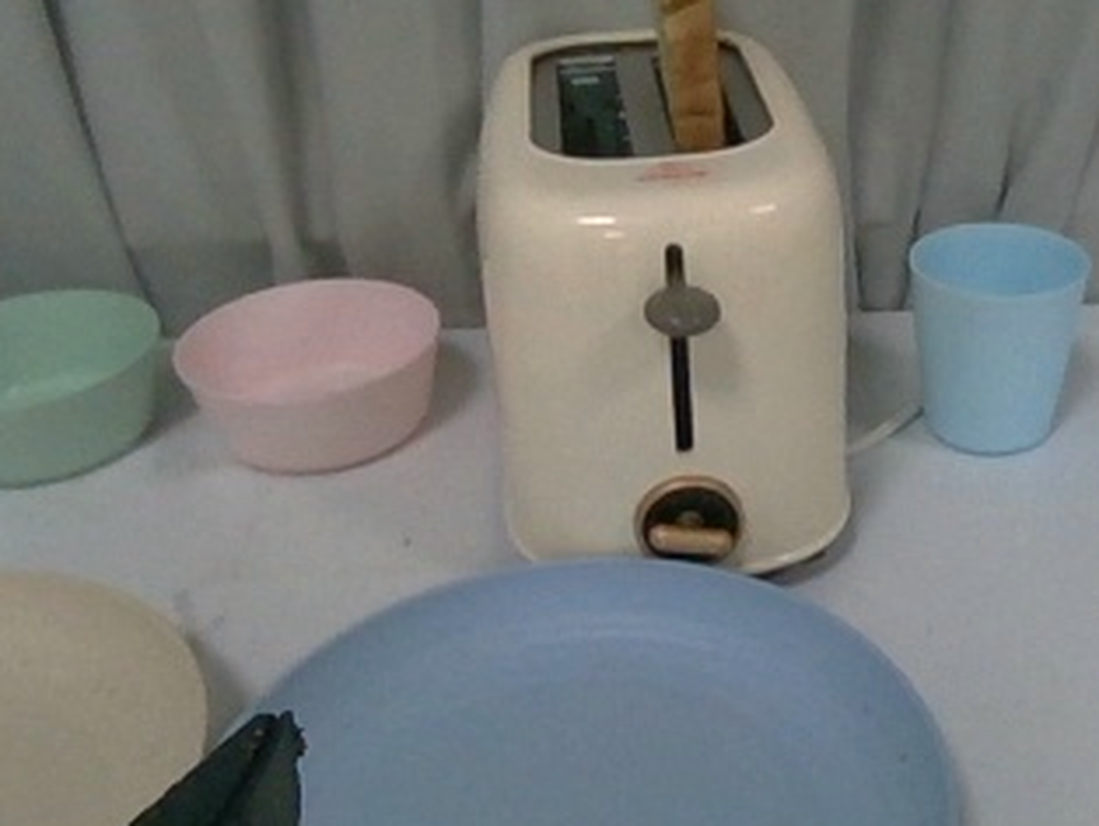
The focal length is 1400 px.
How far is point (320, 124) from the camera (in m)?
0.648
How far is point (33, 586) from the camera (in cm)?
51.3
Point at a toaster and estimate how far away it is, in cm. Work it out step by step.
Position in the image: (666, 288)
Endpoints: (489, 305), (846, 300)
Size in pixels = √((846 - 489)² + (305 - 300)²) = 357 px
Physical size ≈ 12.5 cm
Depth = focal length · physical size / size in pixels = 1400 · 12.5 / 357 = 49.0 cm
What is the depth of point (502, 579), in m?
0.501
